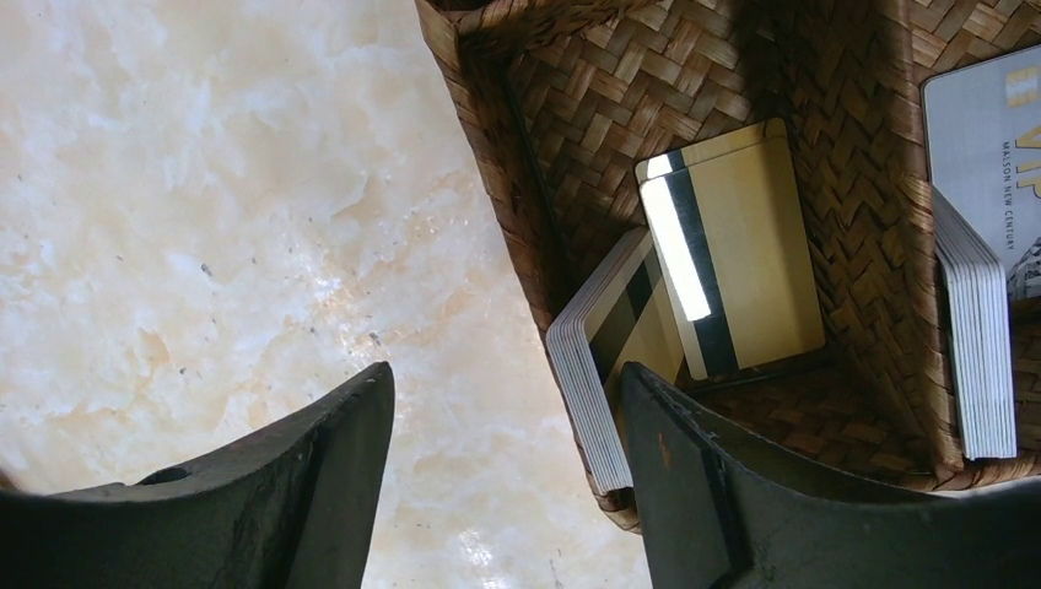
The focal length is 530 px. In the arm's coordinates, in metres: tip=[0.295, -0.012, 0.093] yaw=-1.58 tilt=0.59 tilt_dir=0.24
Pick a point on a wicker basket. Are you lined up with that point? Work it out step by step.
Wicker basket: pixel (594, 82)
Spot straight below the gripper: (540, 292)
Error right in the image: about 0.018 m
Error up in the image: about 0.081 m
Image right, in the arm's axes = (cos(yaw), sin(yaw)) = (cos(-1.58), sin(-1.58)) = (-0.009, -1.000)
Image up, in the arm's axes = (-sin(yaw), cos(yaw)) = (1.000, -0.009)
Move = error right * image right + error up * image up = 0.018 * (-0.009, -1.000) + 0.081 * (1.000, -0.009) = (0.081, -0.019) m
Goal = tip + move = (0.295, -0.012) + (0.081, -0.019) = (0.376, -0.031) m
Distance to move = sqrt(0.081^2 + (-0.019)^2) = 0.083 m
Lined up (within 0.02 m)? 0.083 >= 0.02, so no
